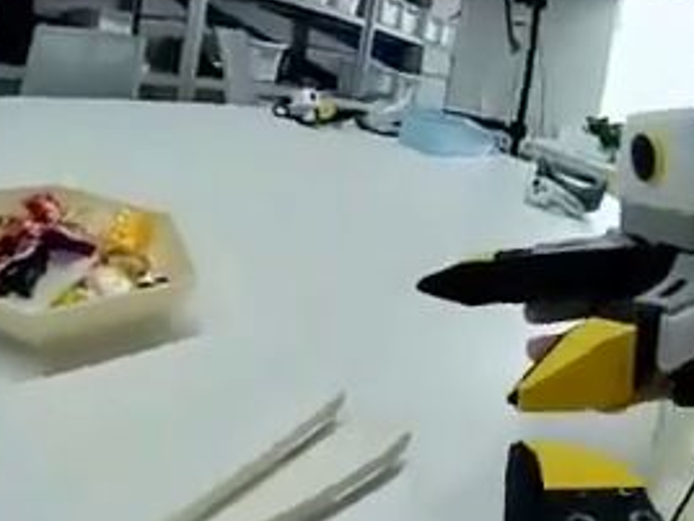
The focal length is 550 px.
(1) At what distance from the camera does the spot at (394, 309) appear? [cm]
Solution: 44.3
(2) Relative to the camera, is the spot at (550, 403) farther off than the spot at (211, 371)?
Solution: no
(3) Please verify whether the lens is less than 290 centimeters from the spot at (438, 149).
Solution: yes
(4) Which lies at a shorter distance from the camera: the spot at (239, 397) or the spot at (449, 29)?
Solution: spot at (239, 397)
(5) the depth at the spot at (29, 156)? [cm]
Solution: 58.4
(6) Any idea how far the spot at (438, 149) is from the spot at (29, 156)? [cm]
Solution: 104.9
